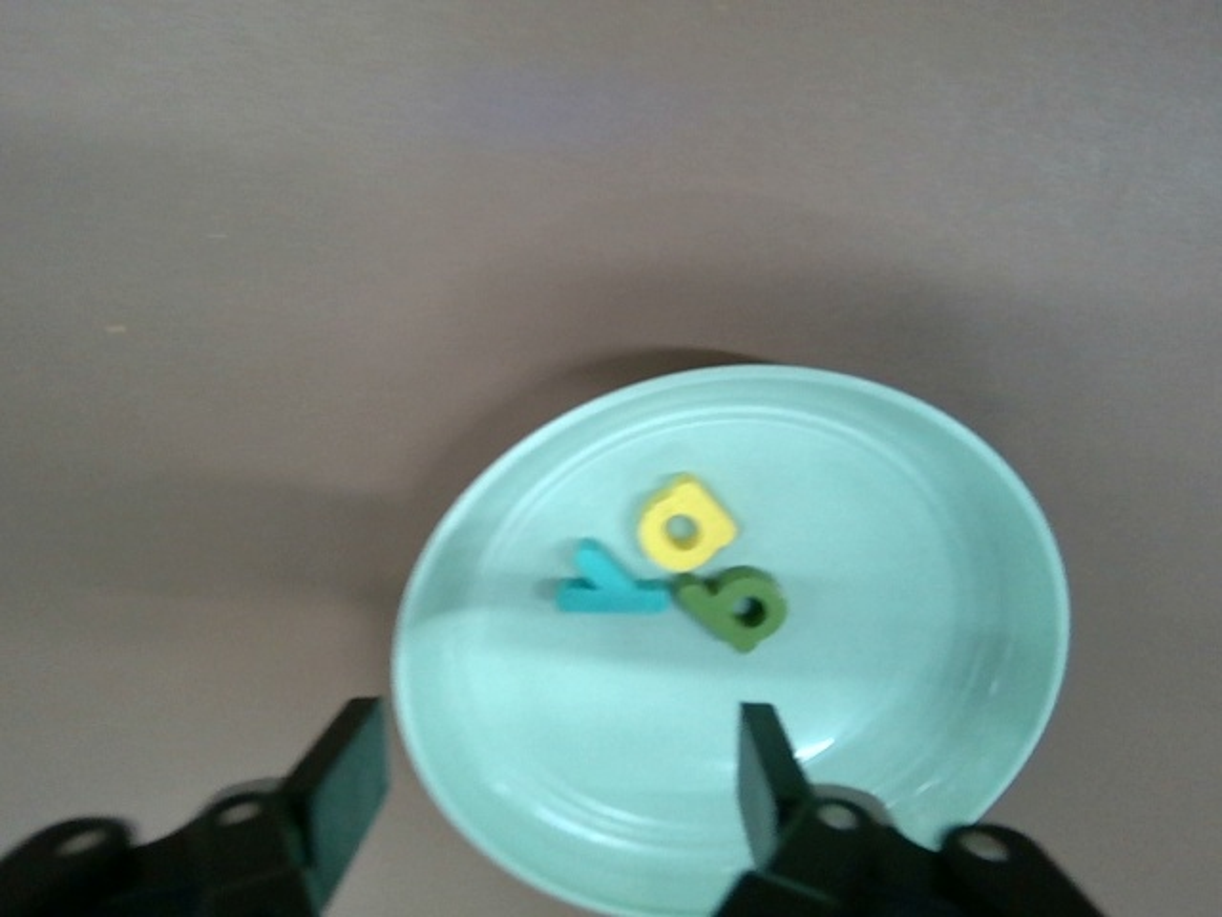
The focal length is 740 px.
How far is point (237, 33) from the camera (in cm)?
17.6
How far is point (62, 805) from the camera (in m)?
0.260
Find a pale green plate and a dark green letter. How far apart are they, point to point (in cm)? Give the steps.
Pale green plate: pixel (917, 574), depth ≈ 22.9 cm
Dark green letter: pixel (736, 608), depth ≈ 23.3 cm
Difference across the image ≈ 5.7 cm
Depth difference = 23.3 - 22.9 = 0.4 cm
Total distance = sqrt(difference across the image^2 + depth difference^2) = sqrt(5.7^2 + 0.4^2) = 5.7 cm
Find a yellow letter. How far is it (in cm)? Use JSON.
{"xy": [684, 526], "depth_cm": 22.2}
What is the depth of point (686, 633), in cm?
23.7
